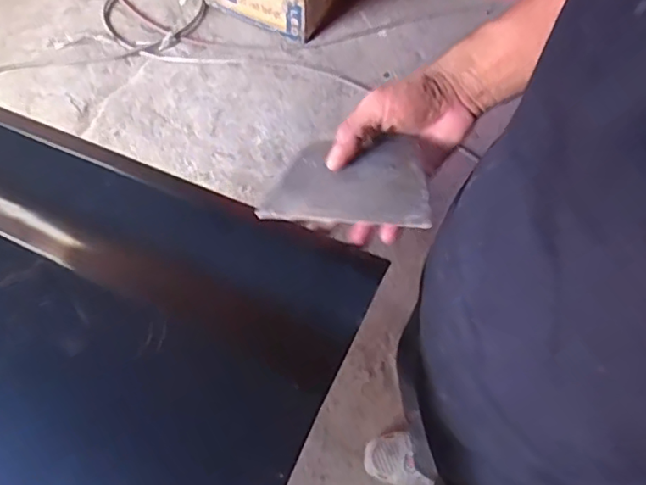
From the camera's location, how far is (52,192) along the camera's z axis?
1.807 ft

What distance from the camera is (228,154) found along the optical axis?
5.914 ft

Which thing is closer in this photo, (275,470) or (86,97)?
(275,470)

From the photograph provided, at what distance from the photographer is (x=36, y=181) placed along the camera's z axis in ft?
1.826

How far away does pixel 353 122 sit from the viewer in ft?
1.622

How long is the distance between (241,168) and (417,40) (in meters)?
0.812

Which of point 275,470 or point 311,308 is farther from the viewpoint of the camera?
point 311,308

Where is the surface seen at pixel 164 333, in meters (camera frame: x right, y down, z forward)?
(-0.128, 0.074, 0.470)

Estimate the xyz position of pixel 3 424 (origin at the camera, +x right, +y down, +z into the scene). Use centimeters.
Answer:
(-23.1, 13.2, 42.0)

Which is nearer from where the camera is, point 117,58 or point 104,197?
point 104,197

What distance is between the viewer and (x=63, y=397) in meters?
0.432

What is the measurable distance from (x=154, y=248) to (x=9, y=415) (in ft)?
0.596

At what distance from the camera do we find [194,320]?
1.579ft

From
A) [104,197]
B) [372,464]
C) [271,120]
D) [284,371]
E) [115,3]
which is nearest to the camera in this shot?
[284,371]

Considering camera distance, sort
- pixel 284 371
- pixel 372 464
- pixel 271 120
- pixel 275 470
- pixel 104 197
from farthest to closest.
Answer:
pixel 271 120 → pixel 372 464 → pixel 104 197 → pixel 284 371 → pixel 275 470

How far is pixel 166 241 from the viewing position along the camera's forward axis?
1.786 ft

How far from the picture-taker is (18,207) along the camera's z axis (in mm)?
533

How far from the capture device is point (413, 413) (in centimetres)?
103.9

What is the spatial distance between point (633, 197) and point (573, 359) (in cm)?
11.4

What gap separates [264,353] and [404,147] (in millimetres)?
214

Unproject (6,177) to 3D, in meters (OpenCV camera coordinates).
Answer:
(-0.303, -0.062, 0.554)

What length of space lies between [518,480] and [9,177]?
1.699ft

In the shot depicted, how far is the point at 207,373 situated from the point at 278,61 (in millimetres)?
1674
